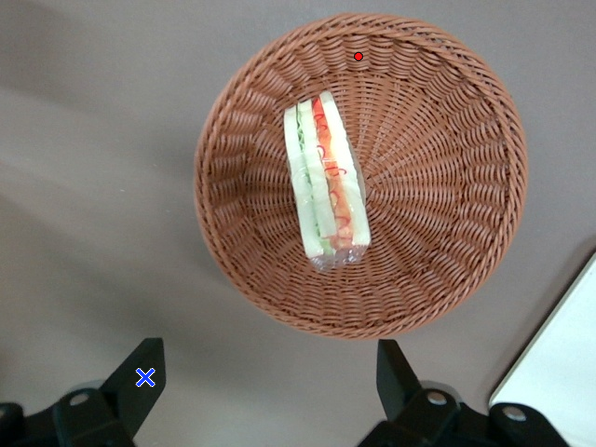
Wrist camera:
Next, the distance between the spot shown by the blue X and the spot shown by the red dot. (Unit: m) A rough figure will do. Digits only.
0.29
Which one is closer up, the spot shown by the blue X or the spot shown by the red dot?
spot shown by the blue X
